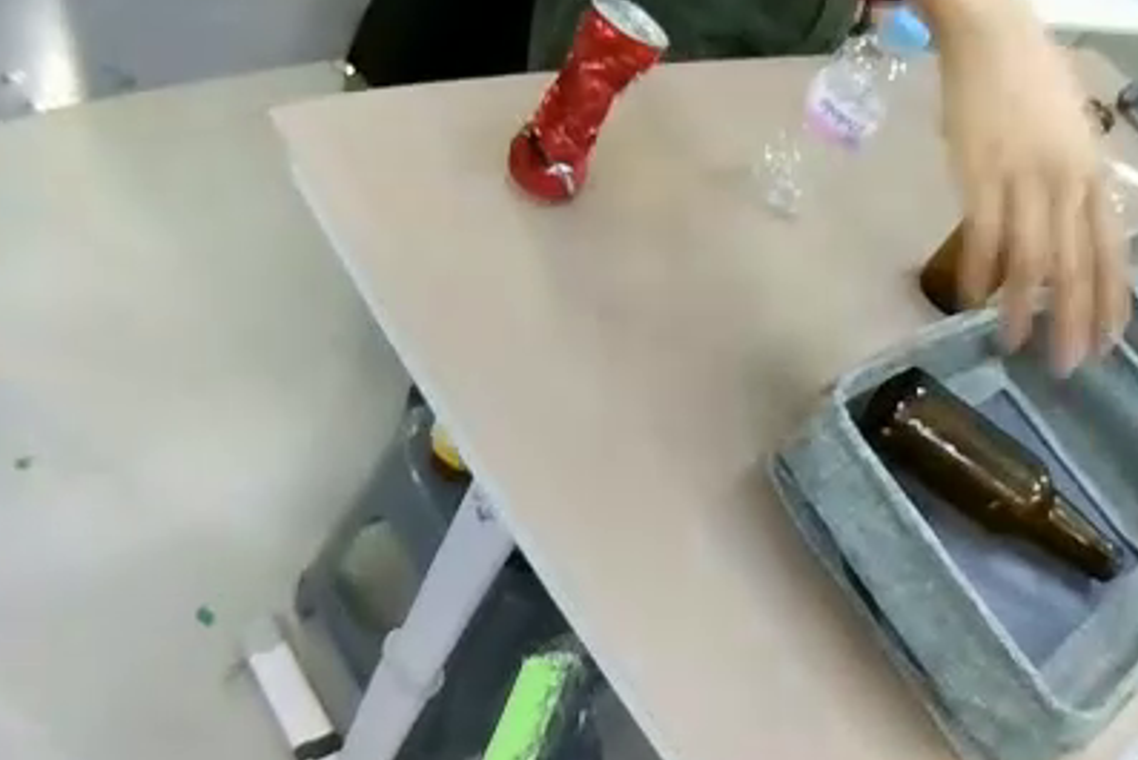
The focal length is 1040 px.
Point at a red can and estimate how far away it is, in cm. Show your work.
Location: (589, 98)
Endpoints: (534, 196), (637, 7)
Size in the image = sqrt((637 - 534)^2 + (196 - 7)^2) = 215 px
Physical size: about 13.1 cm
Distance = focal length * physical size / size in the image = 1040 * 13.1 / 215 = 63.4 cm
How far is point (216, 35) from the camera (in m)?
1.89
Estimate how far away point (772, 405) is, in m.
0.62
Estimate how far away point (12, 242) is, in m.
1.39
